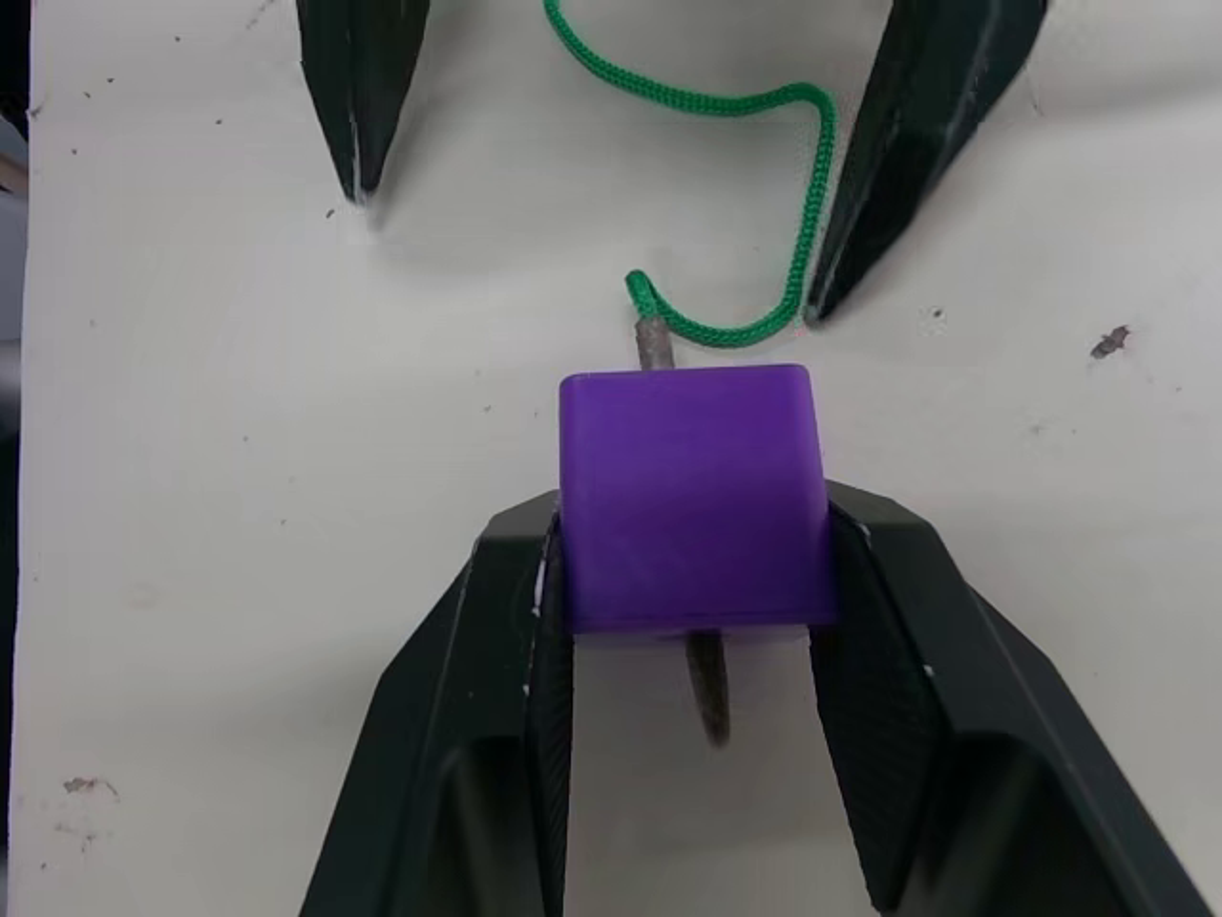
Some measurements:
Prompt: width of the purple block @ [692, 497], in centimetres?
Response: Close to 2.8cm.

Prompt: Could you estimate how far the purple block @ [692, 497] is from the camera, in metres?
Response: I'd say 0.080m.

